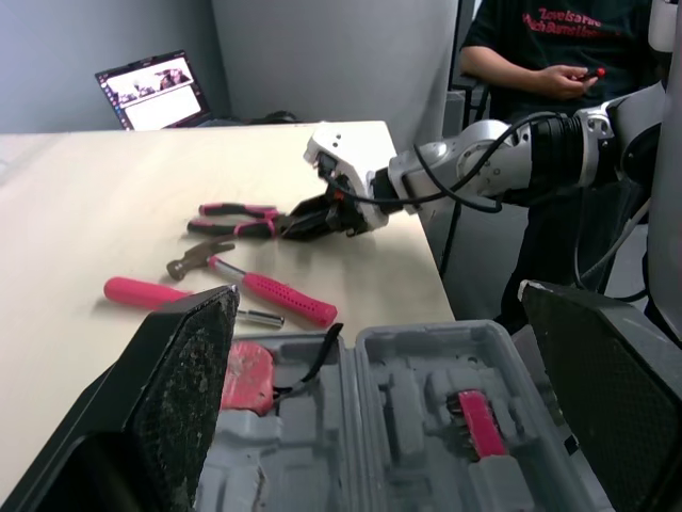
- Give the range difference of the point at (484, 20) relative to the point at (427, 419). Spell it out.
- seventy-five centimetres
- what is distance of the point at (207, 401) to the camera
Spell it out.
- eight centimetres
- Determine whether the point at (422, 404) is positioned farther from the camera than the point at (276, 261). Reply YES or NO.
- NO
- When you look at this photo, can you tell me which of the two, the point at (656, 451) or the point at (305, 300), is positioned farther away from the camera that took it?
- the point at (305, 300)
- Say how far the point at (207, 401) is from the point at (656, 451). Spell it out.
- seven centimetres
- If I drew a straight line from the point at (422, 404) to the point at (427, 419), how long would it be? Spell it out.
- one centimetre
